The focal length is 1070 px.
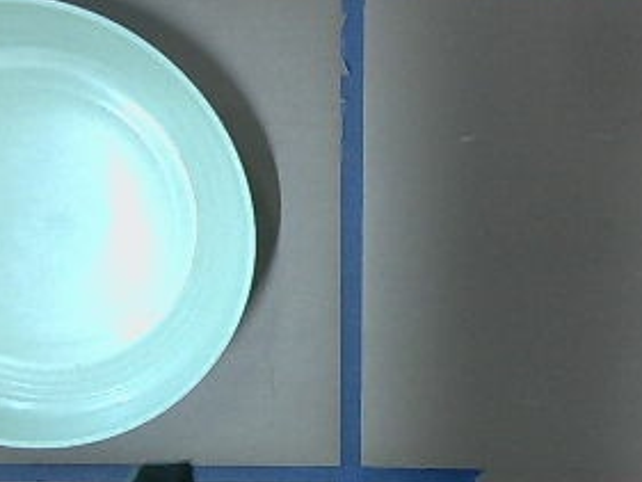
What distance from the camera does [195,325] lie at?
48.1 cm

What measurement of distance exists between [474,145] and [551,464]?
0.16m

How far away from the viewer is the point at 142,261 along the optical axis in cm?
48.3

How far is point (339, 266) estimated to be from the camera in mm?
480

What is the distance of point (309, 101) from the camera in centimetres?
46.3

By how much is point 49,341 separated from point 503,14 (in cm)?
24.7

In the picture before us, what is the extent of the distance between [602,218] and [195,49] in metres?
0.19

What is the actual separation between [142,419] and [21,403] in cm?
5.7

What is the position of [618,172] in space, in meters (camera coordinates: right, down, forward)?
(0.130, -0.030, 0.457)

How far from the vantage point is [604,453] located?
492 mm

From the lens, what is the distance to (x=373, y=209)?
0.47 meters

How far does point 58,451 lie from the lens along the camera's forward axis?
51.6 centimetres

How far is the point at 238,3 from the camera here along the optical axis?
1.494 ft

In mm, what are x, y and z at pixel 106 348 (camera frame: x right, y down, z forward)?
(-95, 48, 493)

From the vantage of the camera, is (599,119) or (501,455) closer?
(599,119)

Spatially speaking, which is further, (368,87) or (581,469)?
(581,469)

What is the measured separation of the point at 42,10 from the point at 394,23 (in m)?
0.14

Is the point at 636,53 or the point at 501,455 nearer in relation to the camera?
the point at 636,53

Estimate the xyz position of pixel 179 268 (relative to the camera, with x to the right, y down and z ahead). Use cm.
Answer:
(-6.2, 1.2, 48.2)

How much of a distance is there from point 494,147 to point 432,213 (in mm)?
40

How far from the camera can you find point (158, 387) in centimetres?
48.5
